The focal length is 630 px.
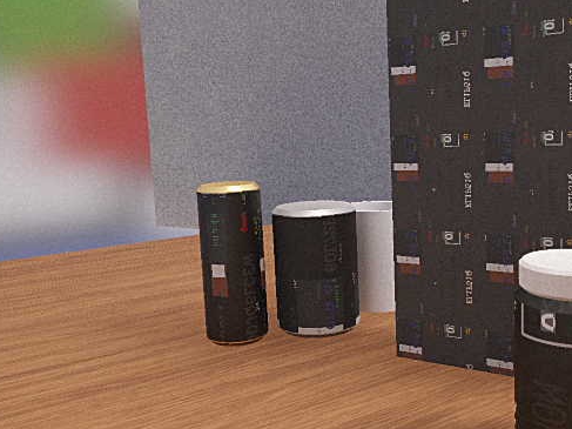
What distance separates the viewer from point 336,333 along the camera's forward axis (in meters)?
0.536

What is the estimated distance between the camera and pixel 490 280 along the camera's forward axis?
428 millimetres

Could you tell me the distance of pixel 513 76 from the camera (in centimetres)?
39.9

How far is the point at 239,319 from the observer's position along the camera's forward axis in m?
0.524

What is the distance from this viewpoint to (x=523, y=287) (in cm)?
31.2

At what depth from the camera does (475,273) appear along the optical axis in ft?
1.424

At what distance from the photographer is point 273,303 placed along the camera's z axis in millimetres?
650

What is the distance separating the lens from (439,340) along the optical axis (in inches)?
18.02

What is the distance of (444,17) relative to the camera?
42.1 centimetres

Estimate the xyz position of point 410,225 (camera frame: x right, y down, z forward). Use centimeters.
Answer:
(9.2, 0.8, 45.9)
